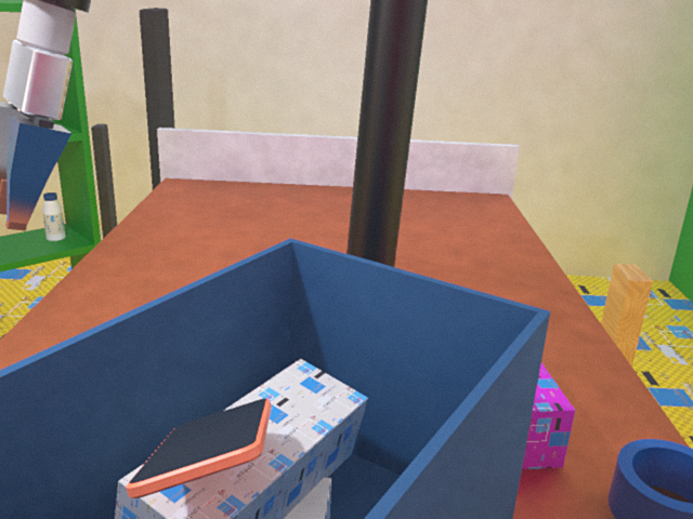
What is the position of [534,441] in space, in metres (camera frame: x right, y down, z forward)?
(0.190, 0.185, 0.660)

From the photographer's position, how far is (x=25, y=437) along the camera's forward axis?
1.414 feet

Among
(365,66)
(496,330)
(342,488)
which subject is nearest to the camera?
(496,330)

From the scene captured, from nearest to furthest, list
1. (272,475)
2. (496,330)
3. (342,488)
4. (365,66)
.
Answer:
(272,475), (496,330), (342,488), (365,66)

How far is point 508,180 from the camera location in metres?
1.590

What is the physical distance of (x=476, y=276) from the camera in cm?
113.0

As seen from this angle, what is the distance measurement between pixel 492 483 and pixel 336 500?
184 mm

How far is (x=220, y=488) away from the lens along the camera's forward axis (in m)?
0.451

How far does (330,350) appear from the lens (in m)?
0.653

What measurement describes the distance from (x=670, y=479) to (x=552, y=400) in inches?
5.42

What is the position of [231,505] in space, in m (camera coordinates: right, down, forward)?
(-0.078, 0.166, 0.440)

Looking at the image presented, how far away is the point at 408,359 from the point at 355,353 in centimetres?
5.9

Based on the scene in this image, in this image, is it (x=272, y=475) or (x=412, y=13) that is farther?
(x=412, y=13)

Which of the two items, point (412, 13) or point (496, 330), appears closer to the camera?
point (496, 330)

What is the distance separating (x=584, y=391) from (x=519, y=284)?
0.317 m

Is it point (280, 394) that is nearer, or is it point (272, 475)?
point (272, 475)

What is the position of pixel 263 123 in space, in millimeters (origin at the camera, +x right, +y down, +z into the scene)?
(-349, -572, 2757)

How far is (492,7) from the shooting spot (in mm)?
2534

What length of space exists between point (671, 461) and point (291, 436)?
15.40 inches

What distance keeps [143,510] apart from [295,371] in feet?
0.626

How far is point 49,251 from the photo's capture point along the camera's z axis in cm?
152.7

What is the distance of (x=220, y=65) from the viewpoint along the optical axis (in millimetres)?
2675

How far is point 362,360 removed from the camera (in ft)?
2.081
